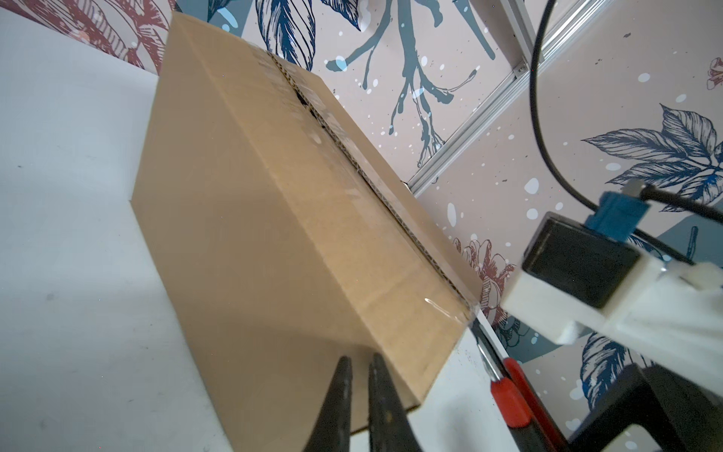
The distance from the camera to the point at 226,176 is one hundred thirty-nine millimetres.
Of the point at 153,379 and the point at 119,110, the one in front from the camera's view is the point at 153,379.
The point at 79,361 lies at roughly one hundred fifty-six millimetres from the camera.
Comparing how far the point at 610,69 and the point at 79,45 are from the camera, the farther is the point at 610,69.
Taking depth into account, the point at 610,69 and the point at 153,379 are eight hundred thirty-eight millimetres apart.
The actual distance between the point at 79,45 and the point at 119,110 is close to one hundred eight millimetres.
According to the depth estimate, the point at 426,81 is five hundred eighty-three millimetres from the camera.
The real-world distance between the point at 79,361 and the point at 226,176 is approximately one hundred forty-five millimetres.
